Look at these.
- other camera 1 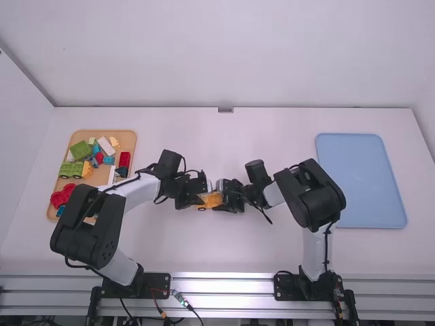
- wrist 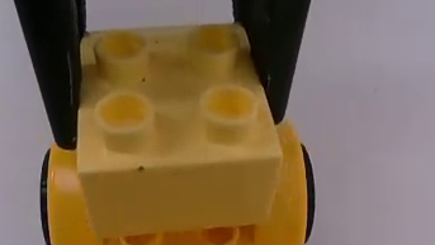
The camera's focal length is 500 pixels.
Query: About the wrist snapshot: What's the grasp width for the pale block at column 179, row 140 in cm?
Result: 3.3 cm
